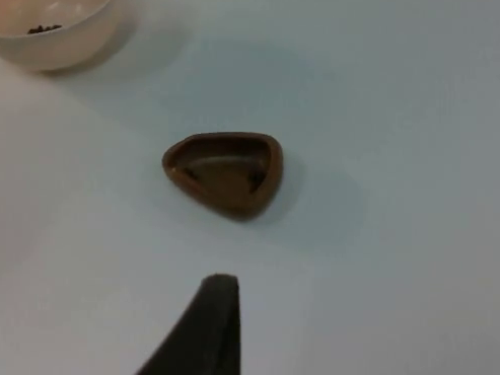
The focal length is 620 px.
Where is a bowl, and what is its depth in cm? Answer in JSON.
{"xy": [41, 2], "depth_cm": 61.6}
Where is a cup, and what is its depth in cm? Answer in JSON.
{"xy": [223, 173], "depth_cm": 48.7}
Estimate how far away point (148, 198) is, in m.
0.479
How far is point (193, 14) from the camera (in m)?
0.631
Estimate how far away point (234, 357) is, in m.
0.106
